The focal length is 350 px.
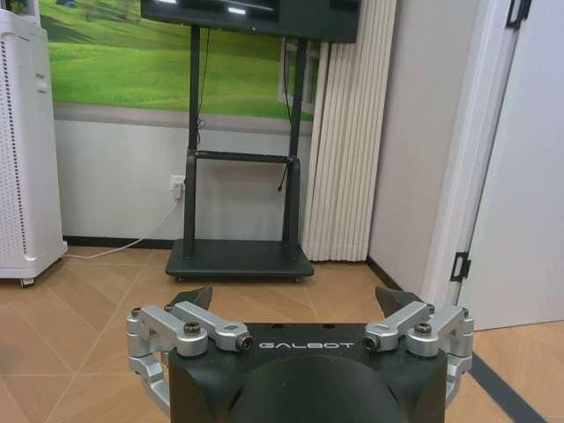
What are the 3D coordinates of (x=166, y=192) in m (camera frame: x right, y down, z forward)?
(-0.615, -0.119, 1.904)

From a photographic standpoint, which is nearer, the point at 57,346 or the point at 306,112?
the point at 57,346

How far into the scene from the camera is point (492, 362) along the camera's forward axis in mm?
1222

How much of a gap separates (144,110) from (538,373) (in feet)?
6.592

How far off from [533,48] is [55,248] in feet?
6.754

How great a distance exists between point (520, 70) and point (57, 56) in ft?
6.478

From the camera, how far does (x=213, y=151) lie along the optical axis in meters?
1.876

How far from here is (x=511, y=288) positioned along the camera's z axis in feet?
4.624

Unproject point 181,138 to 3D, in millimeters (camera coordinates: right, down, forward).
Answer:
(-513, -401, 1835)

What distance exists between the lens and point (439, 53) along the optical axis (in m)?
1.390

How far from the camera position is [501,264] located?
1.367m

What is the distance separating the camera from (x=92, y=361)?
3.488 ft

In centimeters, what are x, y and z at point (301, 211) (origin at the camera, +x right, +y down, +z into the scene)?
(13.5, -1.8, 200.1)

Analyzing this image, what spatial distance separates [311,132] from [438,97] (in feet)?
2.291

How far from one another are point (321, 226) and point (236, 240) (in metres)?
0.485

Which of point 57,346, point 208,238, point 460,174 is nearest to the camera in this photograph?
point 57,346

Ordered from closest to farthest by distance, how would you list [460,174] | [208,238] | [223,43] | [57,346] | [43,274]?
[57,346] → [460,174] → [43,274] → [223,43] → [208,238]

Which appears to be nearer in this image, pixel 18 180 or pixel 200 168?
pixel 18 180

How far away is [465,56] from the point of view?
123.1 cm

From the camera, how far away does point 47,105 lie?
144.3 cm

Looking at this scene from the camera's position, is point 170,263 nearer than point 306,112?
Yes

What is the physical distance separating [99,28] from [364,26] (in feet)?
4.204

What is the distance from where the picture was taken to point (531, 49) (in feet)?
3.761
